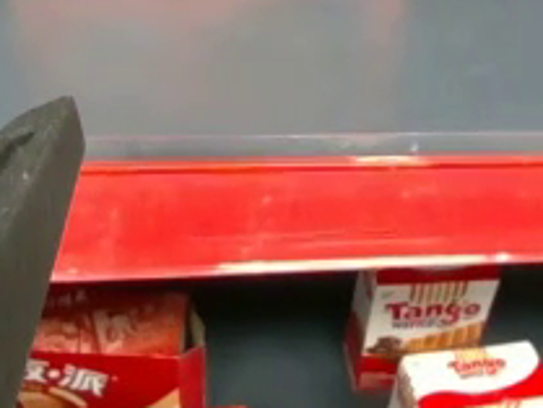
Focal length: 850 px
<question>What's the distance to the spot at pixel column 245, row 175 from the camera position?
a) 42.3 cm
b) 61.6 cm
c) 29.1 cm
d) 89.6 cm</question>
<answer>c)</answer>
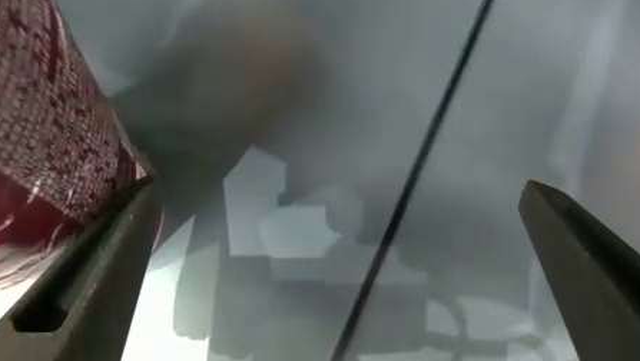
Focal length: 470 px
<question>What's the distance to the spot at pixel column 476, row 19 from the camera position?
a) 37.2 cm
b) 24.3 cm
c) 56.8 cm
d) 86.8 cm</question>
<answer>b)</answer>
